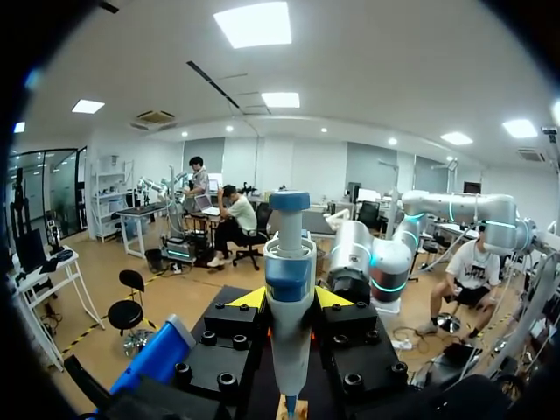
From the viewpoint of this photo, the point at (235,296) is 2.4 feet away.
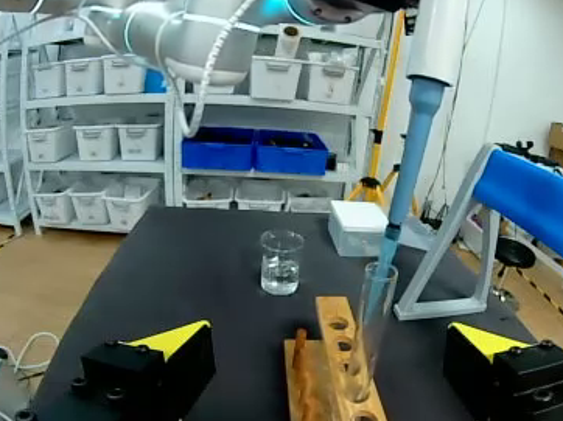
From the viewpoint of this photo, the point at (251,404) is 1.0 feet away.
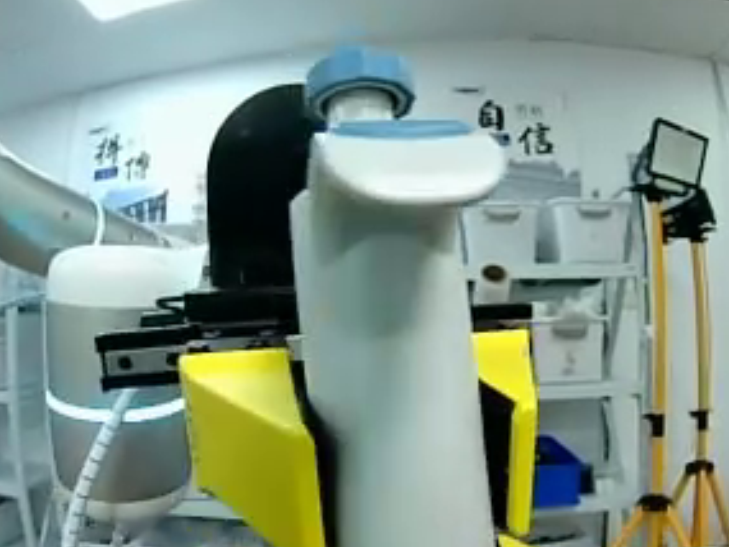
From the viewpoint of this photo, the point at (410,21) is 7.9 feet away.
